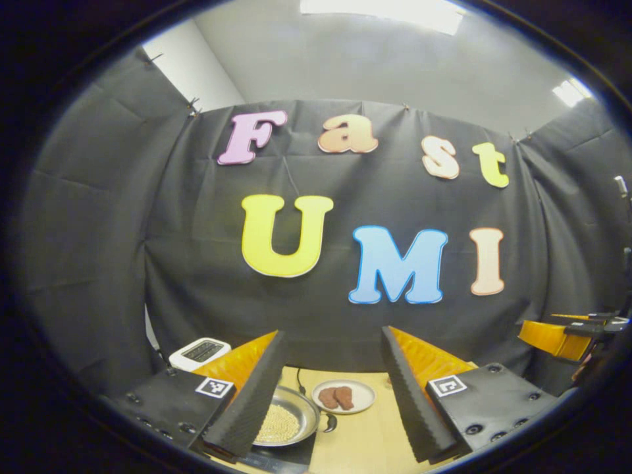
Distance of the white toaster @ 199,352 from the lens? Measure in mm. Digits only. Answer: 509
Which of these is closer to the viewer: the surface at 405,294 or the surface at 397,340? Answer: surface at 397,340
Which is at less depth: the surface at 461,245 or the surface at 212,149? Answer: surface at 461,245
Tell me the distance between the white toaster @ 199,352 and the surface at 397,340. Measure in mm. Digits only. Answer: 683
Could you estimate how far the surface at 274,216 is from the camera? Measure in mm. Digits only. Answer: 779
